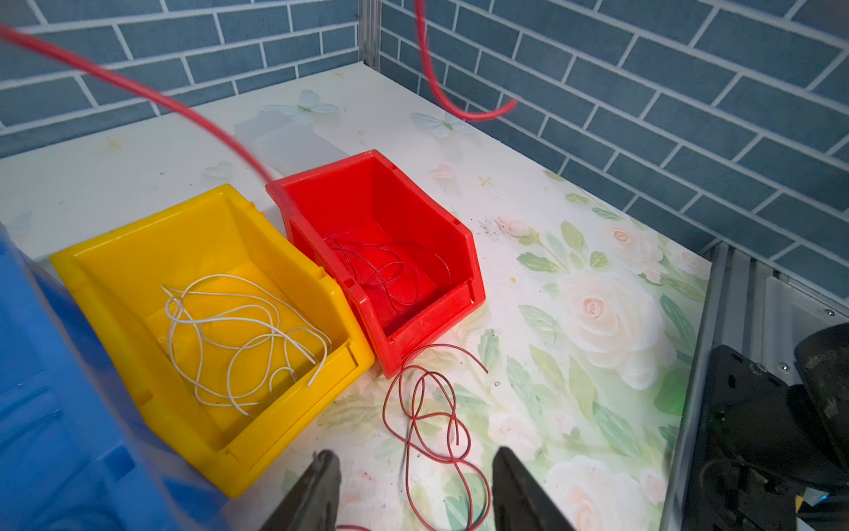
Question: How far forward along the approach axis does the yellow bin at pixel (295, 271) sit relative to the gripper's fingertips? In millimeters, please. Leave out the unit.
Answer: 139

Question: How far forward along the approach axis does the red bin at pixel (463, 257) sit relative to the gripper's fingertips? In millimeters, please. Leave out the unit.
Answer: 183

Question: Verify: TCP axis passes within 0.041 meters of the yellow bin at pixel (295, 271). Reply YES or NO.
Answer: NO

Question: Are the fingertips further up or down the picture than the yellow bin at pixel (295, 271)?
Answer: down

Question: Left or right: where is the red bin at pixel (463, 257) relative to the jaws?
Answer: right

